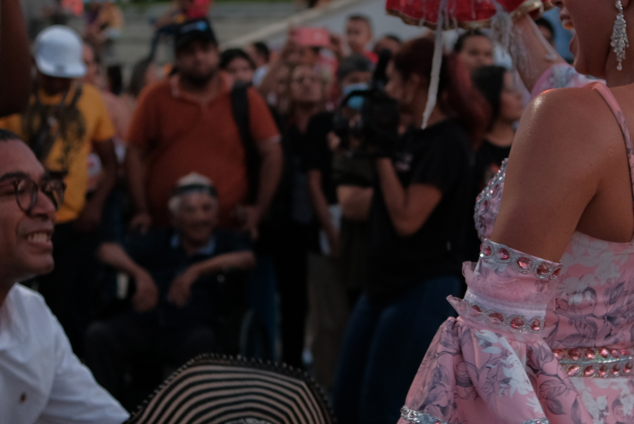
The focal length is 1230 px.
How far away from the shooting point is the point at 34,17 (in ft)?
79.7

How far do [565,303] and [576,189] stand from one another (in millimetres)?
228

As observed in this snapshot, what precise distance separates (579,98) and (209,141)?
4.96m

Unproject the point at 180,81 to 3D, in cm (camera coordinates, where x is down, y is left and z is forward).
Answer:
(-73, 75, 693)

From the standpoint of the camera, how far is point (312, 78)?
741 centimetres

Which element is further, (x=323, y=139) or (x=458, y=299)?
(x=323, y=139)

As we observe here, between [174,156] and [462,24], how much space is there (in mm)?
3960

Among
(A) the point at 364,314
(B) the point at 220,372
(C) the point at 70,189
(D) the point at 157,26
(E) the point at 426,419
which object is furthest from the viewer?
(D) the point at 157,26

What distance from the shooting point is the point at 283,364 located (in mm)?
2685

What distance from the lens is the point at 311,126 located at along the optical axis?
7140mm

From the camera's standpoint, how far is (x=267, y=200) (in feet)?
22.2

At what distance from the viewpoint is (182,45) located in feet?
22.7

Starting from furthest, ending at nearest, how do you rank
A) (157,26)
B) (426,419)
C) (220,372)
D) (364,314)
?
(157,26), (364,314), (220,372), (426,419)

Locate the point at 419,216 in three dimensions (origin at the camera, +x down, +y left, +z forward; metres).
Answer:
(0.02, -0.39, 4.69)

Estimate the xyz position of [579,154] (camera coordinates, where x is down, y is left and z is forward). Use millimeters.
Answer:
(-91, -411, 1902)

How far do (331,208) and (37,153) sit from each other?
166cm

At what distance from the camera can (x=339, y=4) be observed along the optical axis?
18509 mm

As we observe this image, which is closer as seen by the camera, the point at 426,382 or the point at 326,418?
the point at 426,382

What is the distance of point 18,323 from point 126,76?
18.3 meters

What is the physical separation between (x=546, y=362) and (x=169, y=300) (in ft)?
14.3

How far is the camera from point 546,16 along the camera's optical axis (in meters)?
9.80

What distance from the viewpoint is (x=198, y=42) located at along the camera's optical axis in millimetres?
6897
